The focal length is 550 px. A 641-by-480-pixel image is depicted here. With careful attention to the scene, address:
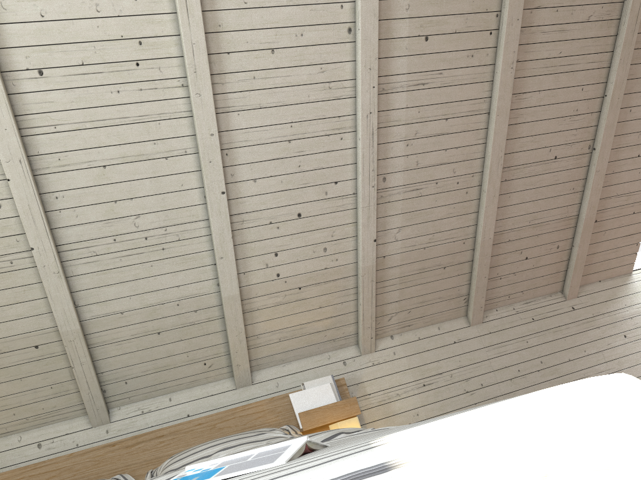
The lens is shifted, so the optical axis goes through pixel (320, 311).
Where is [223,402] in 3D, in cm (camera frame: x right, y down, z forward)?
(-42, 40, 238)

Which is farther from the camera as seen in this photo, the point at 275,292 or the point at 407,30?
the point at 275,292

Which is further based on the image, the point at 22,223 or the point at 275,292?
the point at 275,292

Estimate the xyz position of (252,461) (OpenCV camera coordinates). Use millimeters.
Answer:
(-98, 217, 793)

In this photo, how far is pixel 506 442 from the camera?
1.84ft

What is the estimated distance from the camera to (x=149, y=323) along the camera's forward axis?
2154mm

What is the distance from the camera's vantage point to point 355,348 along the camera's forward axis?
8.49 ft

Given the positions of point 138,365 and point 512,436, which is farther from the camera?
point 138,365

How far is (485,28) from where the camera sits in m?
2.08

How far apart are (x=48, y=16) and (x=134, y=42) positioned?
24 cm

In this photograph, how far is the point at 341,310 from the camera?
247cm

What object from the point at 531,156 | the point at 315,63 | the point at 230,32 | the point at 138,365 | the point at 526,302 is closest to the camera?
the point at 230,32

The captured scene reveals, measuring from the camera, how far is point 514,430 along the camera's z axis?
0.57 m

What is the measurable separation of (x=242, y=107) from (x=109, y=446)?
1366 mm

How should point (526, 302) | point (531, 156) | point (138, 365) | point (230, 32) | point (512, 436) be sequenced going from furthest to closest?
1. point (526, 302)
2. point (531, 156)
3. point (138, 365)
4. point (230, 32)
5. point (512, 436)

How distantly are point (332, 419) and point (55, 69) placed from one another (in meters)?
1.58

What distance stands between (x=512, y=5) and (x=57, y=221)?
1808 millimetres

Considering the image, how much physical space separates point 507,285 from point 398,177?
92 cm

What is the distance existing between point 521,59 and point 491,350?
1.32 meters

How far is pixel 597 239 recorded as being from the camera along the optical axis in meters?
2.86

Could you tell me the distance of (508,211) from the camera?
100 inches

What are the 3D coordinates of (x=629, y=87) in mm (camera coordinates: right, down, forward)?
(1384, -1003, 2466)

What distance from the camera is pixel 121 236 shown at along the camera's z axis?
1954mm
